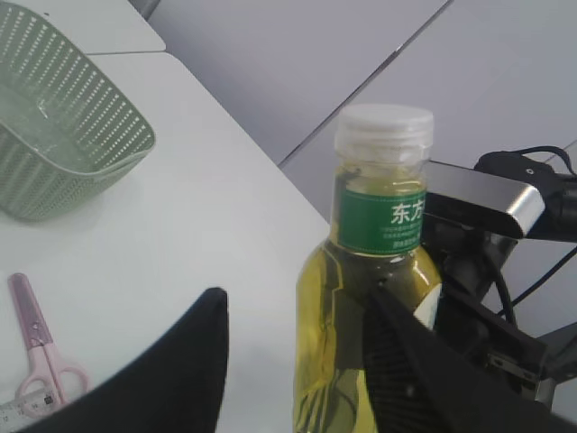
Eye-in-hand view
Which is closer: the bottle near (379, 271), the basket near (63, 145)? The bottle is closer to the camera.
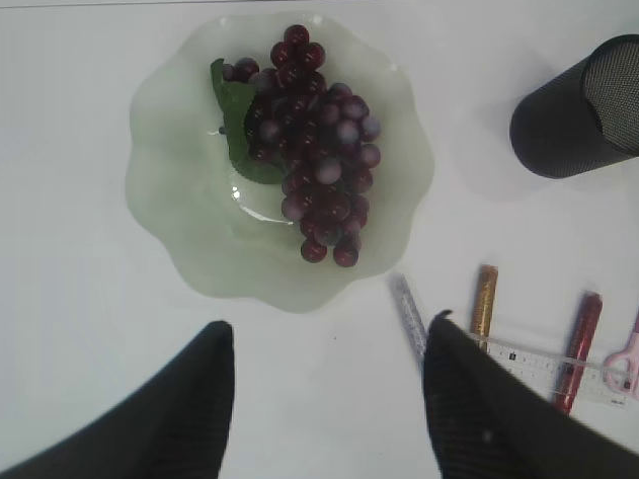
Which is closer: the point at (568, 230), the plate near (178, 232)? The plate near (178, 232) is closer to the camera.
